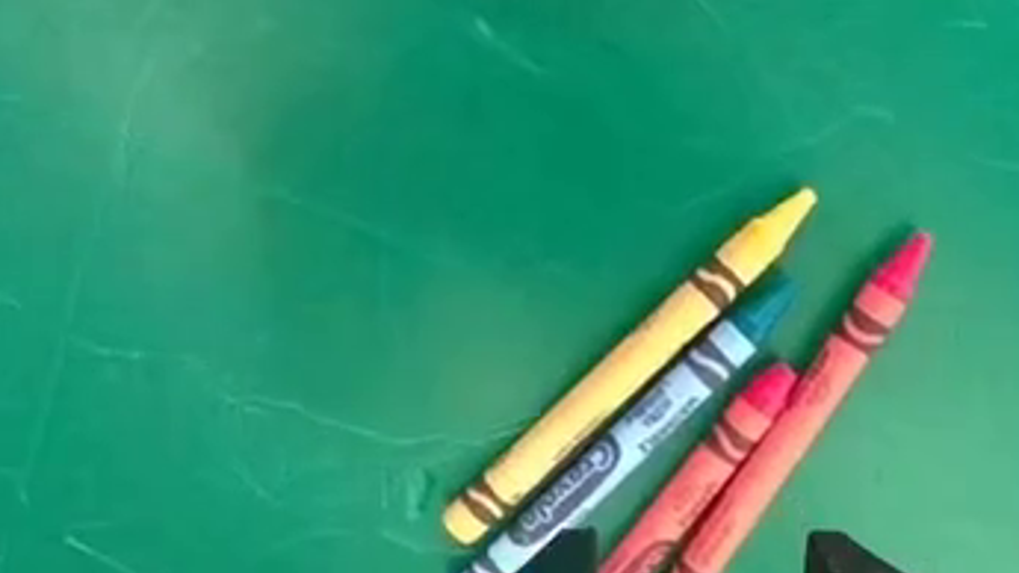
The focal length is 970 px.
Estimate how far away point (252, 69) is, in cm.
16.5
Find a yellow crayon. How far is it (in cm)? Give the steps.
Position in the image: (748, 252)
Opposite edges: (452, 535), (812, 193)
Apparent size = sqrt((812 - 452)^2 + (535 - 193)^2) = 497 px
Physical size: about 9.5 cm
Distance = focal length * physical size / apparent size = 970 * 9.5 / 497 = 18.5 cm
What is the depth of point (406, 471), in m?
0.192
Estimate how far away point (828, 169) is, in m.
0.178
